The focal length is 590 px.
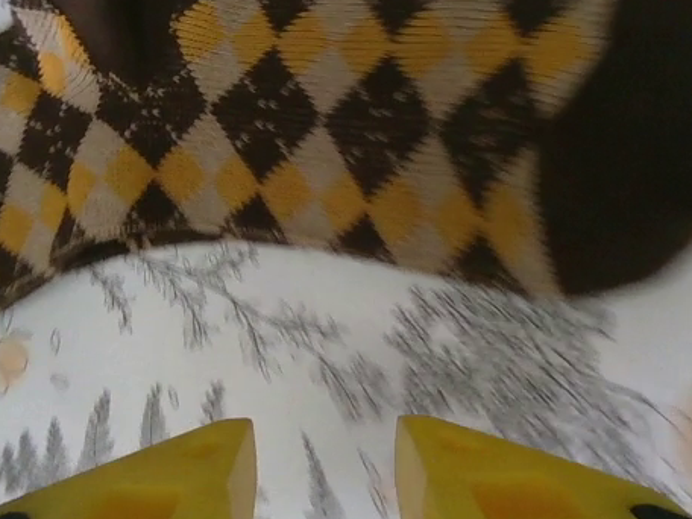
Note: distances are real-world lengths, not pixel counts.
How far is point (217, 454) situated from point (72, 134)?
0.377 feet

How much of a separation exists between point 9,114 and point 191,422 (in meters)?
0.104

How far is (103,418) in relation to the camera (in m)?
0.180

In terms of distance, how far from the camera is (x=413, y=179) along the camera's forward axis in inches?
5.61

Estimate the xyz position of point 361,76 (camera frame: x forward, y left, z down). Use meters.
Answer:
(0.142, -0.004, -0.045)

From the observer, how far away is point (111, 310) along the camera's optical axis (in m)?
0.177

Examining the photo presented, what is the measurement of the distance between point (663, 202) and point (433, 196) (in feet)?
0.157

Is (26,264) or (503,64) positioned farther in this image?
(26,264)

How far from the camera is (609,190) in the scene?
0.121 m

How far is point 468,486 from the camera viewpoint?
72mm

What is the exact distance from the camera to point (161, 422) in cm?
17.6

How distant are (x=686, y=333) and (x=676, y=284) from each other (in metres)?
0.012

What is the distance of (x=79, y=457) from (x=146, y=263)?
0.215 feet

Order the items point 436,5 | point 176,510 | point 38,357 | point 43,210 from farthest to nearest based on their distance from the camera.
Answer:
point 38,357 > point 43,210 > point 436,5 > point 176,510

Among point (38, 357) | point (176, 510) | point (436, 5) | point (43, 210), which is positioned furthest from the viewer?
point (38, 357)

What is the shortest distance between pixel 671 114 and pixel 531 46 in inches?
1.29

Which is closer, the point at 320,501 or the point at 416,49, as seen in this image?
the point at 416,49

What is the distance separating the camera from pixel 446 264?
0.461 ft

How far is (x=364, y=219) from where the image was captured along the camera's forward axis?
0.147 meters

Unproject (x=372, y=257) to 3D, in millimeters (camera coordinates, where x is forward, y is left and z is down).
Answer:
(148, -6, -1)

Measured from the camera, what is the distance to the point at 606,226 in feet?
0.398

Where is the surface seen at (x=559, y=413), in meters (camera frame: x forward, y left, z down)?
(0.152, -0.053, 0.038)

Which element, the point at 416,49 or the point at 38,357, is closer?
the point at 416,49
